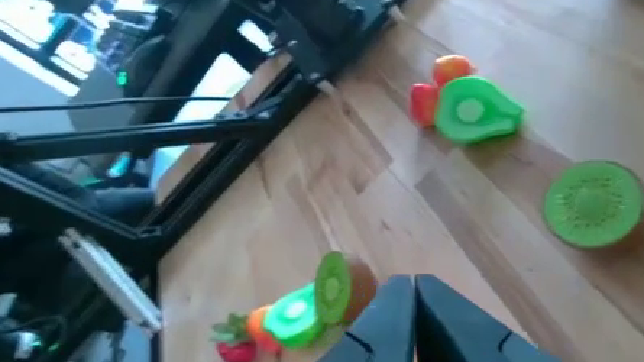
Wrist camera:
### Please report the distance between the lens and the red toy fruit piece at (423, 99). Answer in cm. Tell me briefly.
It's 36.7 centimeters away.

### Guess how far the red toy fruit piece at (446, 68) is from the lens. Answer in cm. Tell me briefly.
Close to 36.3 centimeters.

